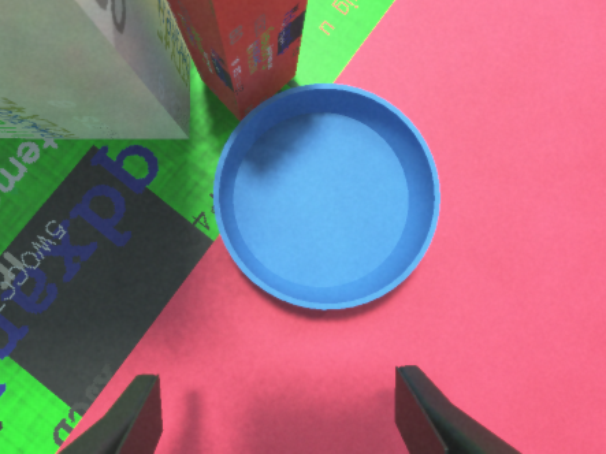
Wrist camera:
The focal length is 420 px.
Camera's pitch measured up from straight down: 5°
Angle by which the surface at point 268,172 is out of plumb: 90°
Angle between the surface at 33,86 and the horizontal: 90°
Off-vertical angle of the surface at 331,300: 11°
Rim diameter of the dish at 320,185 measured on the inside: 0.08 m
